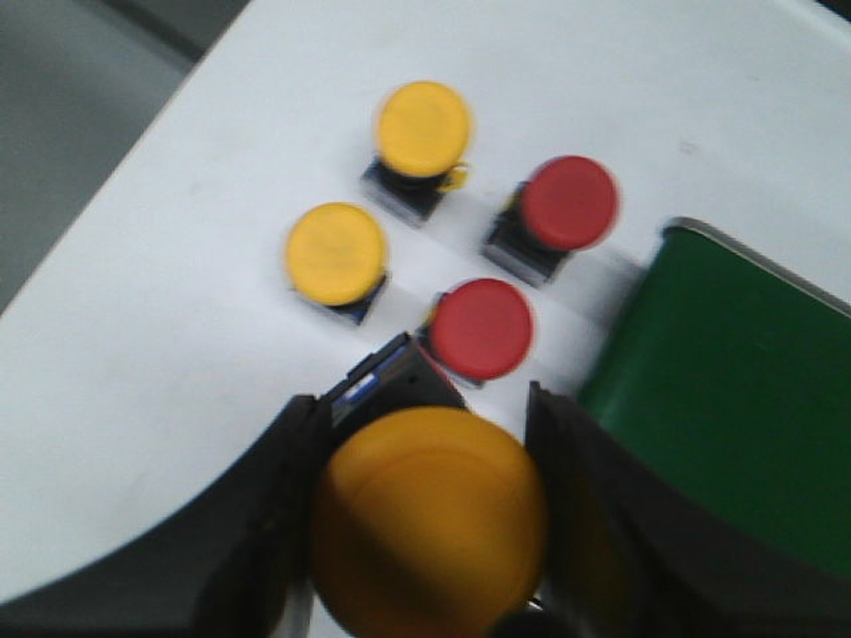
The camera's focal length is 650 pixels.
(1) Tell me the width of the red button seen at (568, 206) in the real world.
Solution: Edge to edge, the red button seen at (568, 206) spans 3.8 cm.
